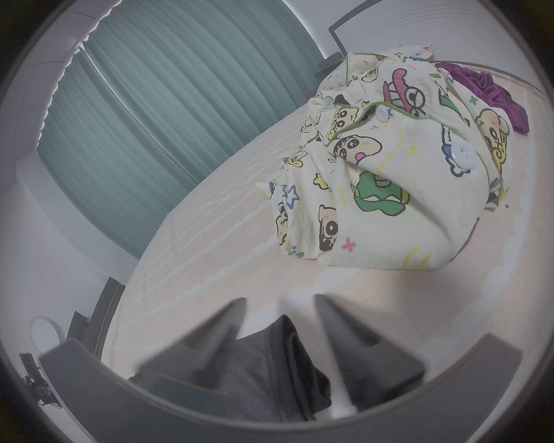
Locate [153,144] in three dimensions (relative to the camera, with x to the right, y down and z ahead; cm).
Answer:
(-113.6, -71.2, 104.2)

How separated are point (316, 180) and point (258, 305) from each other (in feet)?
0.408

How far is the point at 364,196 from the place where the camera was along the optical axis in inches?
3.98

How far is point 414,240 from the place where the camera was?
63 millimetres

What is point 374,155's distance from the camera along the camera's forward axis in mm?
85

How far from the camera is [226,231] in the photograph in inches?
9.72

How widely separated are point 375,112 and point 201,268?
289 millimetres

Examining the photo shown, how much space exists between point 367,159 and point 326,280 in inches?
3.55

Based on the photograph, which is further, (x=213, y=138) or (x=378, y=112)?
(x=213, y=138)

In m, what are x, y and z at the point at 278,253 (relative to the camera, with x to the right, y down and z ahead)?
(0.001, 0.032, 0.149)

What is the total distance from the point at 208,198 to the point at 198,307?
16.20 inches

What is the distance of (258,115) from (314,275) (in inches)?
56.06

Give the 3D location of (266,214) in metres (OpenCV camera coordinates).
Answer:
(-0.014, -0.009, 0.208)

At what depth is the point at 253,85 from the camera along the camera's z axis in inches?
38.77

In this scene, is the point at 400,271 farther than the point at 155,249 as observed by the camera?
No

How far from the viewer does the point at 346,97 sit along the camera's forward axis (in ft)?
0.440

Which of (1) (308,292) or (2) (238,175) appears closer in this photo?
(1) (308,292)

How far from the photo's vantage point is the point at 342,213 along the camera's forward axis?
89 millimetres

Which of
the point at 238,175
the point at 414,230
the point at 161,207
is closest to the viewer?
the point at 414,230

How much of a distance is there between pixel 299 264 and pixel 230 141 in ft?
4.587

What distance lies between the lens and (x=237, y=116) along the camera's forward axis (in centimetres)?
111.1

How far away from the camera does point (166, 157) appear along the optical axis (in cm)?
114.6

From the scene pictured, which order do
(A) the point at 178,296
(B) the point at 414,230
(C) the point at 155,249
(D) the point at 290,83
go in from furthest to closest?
(D) the point at 290,83 → (C) the point at 155,249 → (A) the point at 178,296 → (B) the point at 414,230
